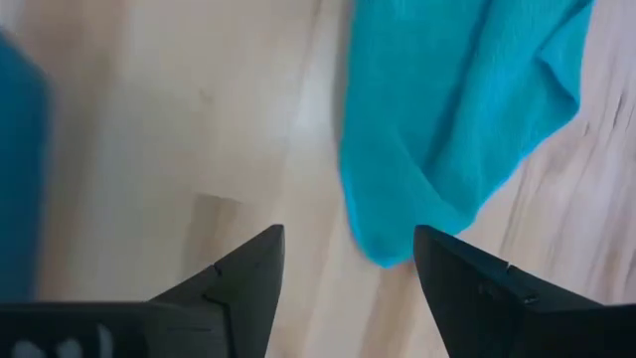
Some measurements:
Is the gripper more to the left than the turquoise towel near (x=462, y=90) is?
Yes

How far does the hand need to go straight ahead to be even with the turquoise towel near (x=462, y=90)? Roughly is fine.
14 centimeters

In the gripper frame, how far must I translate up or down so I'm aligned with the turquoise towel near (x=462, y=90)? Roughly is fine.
4 centimeters up

